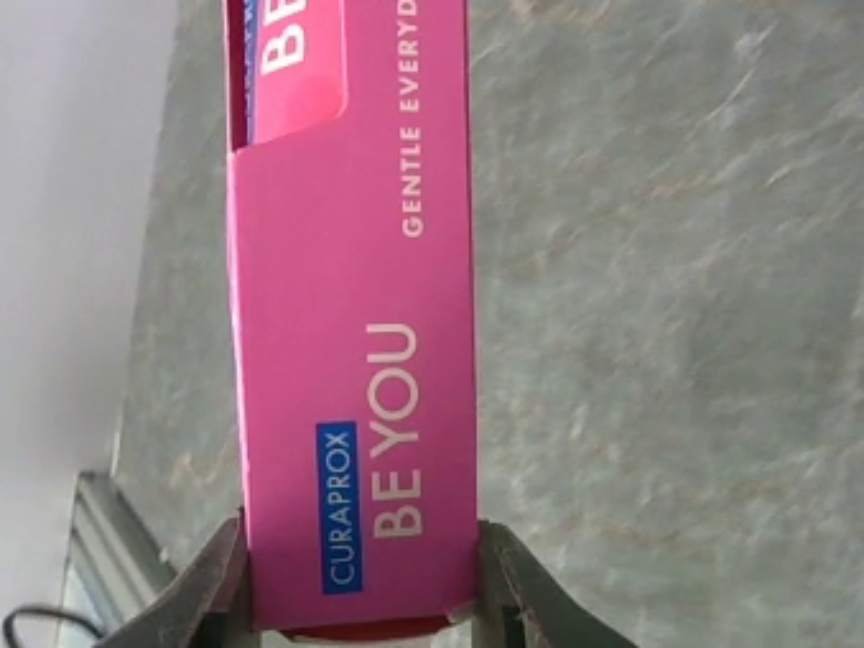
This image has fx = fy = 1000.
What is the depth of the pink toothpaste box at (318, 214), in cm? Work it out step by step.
Physical size ≈ 3.1 cm
Endpoints: (230, 217), (469, 209)
Apparent size = √((469 − 230)² + (217 − 209)²) = 239 px
Depth = focal length × physical size / apparent size = 1000 × 3.1 / 239 = 13.0 cm
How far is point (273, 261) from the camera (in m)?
0.128
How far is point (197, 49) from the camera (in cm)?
60.0
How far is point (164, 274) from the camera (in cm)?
62.7
